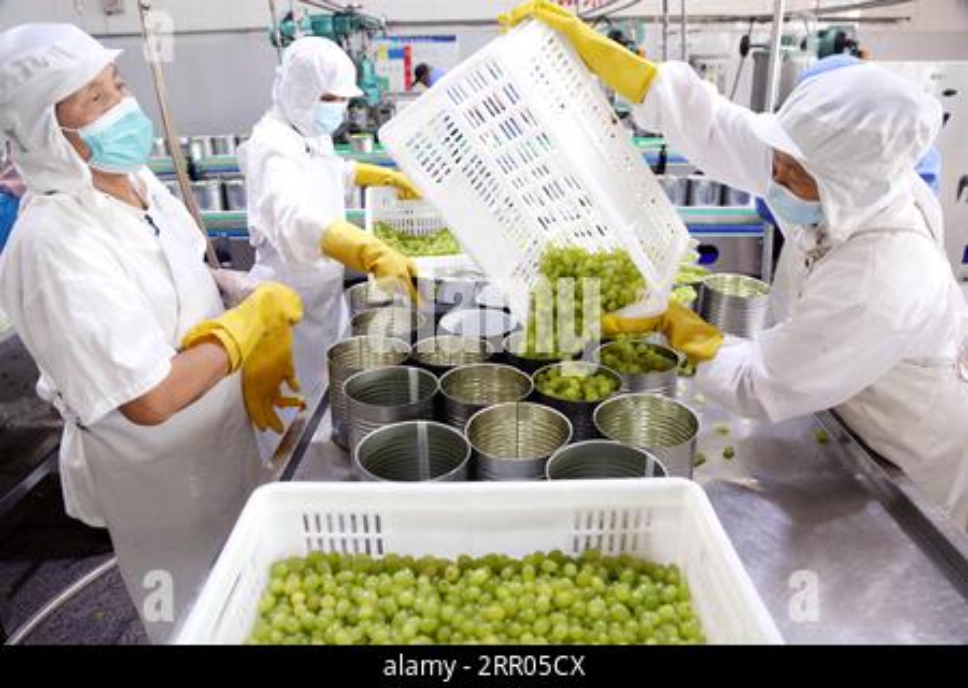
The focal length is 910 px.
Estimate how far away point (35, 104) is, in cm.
100.5
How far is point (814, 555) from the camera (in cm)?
99.1
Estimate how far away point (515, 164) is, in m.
1.158
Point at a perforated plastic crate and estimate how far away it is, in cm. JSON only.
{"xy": [485, 534], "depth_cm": 91.9}
